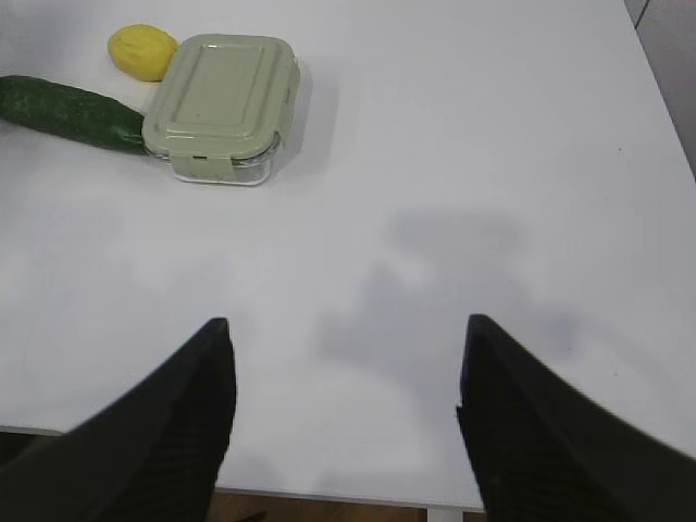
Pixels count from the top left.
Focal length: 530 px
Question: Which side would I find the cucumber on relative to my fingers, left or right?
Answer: Left.

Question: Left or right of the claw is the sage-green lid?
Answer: Left.

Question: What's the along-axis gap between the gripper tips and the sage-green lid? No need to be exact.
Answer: 0.32 m.

